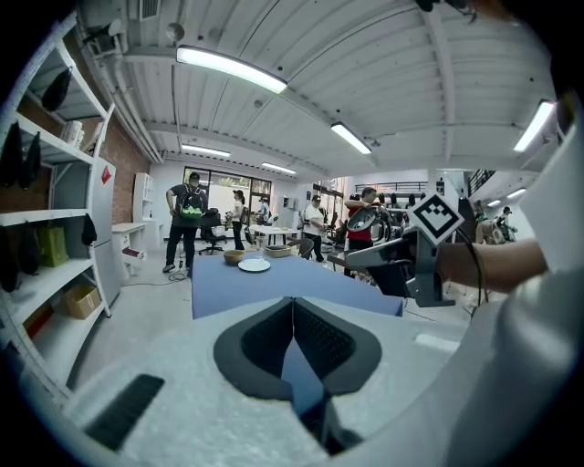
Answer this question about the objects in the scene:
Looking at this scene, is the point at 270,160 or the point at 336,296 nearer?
the point at 336,296

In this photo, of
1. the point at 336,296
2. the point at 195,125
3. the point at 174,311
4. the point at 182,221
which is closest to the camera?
the point at 336,296

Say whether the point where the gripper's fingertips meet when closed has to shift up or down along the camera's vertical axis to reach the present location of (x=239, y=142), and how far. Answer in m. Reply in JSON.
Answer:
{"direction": "up", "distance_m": 2.217}

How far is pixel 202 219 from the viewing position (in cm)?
304.4

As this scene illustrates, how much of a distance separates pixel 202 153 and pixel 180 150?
715mm

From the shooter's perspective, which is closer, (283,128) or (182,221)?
(182,221)

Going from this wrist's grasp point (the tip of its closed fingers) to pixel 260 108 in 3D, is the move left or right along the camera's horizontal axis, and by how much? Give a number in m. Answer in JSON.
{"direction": "left", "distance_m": 0.552}

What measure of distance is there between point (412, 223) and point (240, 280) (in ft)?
1.78

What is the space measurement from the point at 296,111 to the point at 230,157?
3.05 meters

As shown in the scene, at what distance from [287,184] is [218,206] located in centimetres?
300.2

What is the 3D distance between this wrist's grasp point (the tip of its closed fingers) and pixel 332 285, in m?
0.47

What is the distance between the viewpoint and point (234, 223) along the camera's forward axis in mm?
2806

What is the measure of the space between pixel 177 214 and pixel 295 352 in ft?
7.91

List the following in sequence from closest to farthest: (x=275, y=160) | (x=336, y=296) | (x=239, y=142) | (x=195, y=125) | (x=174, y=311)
(x=336, y=296)
(x=174, y=311)
(x=195, y=125)
(x=239, y=142)
(x=275, y=160)

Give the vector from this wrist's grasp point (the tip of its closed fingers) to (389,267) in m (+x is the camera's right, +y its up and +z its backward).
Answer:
(0.150, -0.008, -0.083)

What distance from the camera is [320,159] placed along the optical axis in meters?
3.90

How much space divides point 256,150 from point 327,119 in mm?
2020

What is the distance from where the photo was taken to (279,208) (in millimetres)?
5583

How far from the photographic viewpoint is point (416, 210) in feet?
0.53

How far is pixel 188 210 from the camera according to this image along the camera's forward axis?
1.78m

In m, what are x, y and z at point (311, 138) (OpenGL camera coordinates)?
(0.450, 2.118, -2.804)

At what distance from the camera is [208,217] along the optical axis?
3210 millimetres

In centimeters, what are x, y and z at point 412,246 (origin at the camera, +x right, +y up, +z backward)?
(17.7, -2.4, -16.4)

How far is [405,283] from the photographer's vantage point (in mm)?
178

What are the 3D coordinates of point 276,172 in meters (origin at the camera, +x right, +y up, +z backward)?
(-0.661, 2.383, -5.439)

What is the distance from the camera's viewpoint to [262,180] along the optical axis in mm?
5317
